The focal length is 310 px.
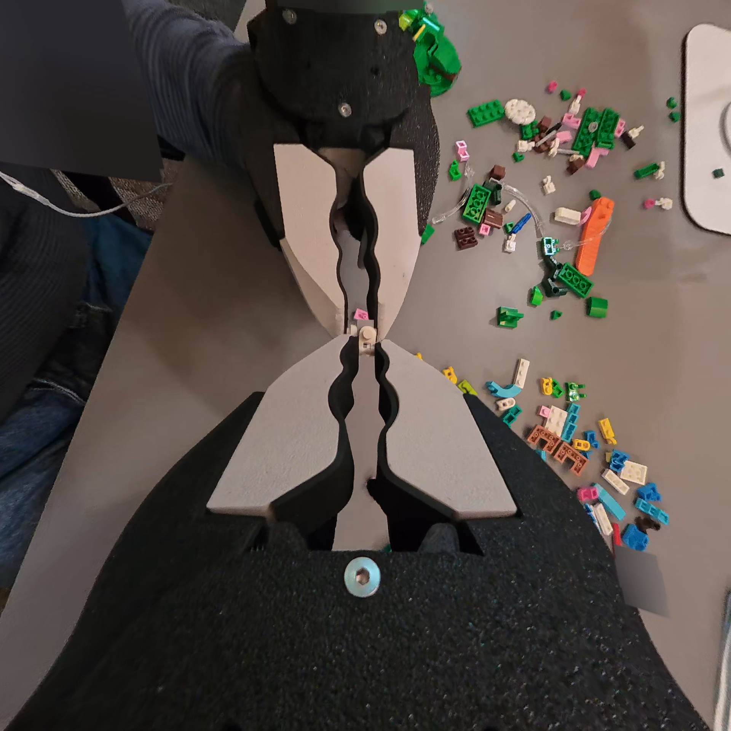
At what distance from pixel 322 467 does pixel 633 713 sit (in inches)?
2.27

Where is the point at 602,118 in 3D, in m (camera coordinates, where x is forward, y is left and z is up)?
(0.289, -0.223, 0.232)

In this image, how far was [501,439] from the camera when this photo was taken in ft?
0.260

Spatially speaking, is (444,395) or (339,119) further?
(339,119)

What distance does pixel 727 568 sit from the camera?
0.273 metres

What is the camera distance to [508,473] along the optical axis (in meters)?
0.071

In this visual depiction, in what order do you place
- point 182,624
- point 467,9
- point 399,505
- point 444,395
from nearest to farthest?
point 182,624 → point 399,505 → point 444,395 → point 467,9

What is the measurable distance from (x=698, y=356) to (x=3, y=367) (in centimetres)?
58.0

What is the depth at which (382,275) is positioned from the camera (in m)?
0.147

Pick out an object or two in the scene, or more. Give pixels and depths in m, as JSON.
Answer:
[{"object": "orange brick separator", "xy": [593, 237], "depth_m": 0.275}]

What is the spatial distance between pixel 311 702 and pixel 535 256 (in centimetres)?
31.4

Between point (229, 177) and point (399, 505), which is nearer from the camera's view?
point (399, 505)

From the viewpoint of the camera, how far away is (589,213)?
0.900 ft

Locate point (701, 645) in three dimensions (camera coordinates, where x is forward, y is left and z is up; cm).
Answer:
(26.2, -28.7, -23.9)

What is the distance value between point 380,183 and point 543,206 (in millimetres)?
210

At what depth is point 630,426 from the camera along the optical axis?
0.271 m

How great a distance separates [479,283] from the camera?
261mm

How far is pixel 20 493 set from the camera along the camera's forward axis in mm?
281
